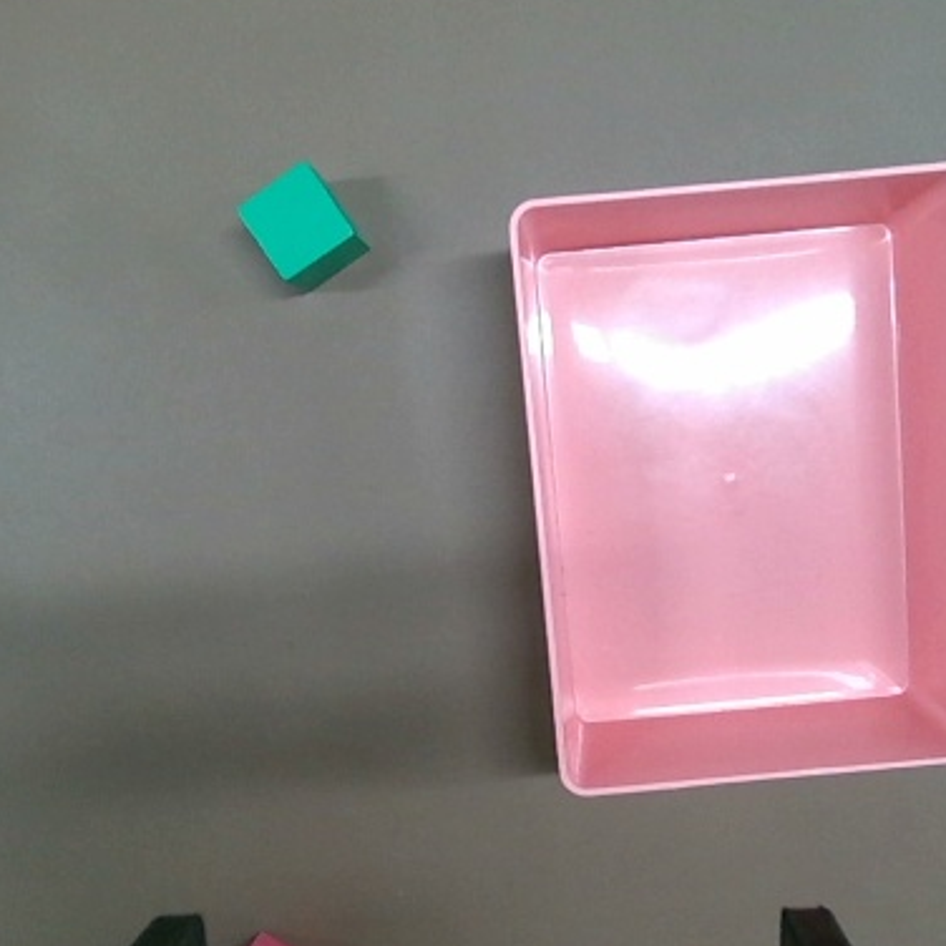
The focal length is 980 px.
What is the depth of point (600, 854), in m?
0.652
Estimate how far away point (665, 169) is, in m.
0.583
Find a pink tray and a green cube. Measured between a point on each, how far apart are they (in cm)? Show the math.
Pink tray: pixel (751, 353), depth ≈ 59.9 cm
Green cube: pixel (298, 225), depth ≈ 54.4 cm
Gap across the image ≈ 27.1 cm
Depth gap = 59.9 - 54.4 = 5.5 cm
Distance = √(gap across the image² + depth gap²) = √(27.1² + 5.5²) = 27.7 cm
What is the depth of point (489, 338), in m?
0.600
